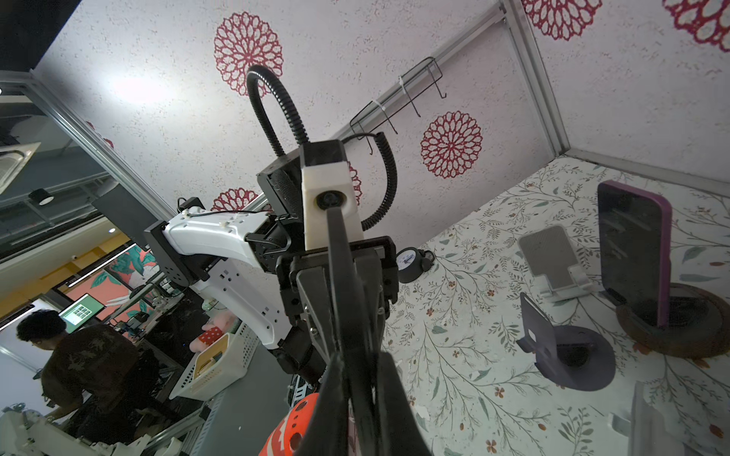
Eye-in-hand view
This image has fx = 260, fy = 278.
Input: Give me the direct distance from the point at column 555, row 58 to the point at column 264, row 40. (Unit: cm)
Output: 67.0 centimeters
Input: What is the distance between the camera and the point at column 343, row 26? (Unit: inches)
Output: 23.8 inches
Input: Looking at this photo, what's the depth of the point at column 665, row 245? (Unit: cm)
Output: 23.2 centimeters
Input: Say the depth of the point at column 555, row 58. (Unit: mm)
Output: 563 millimeters
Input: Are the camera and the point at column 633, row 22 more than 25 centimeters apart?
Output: yes
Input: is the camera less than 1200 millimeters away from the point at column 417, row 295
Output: yes
